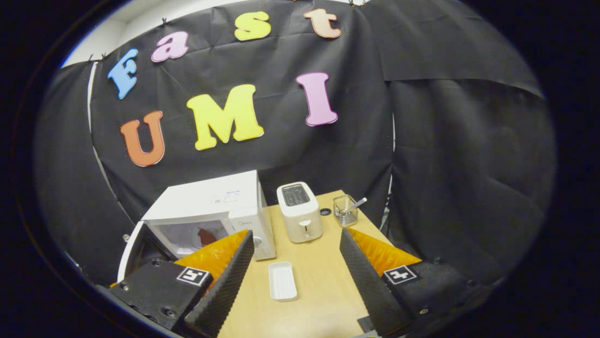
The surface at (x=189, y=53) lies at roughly 22.4 inches from the camera.
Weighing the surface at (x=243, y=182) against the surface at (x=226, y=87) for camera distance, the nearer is the surface at (x=243, y=182).
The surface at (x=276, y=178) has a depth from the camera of 36.0 inches.
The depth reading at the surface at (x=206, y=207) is 17.3 inches.
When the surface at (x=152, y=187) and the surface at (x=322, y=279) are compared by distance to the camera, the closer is the surface at (x=322, y=279).
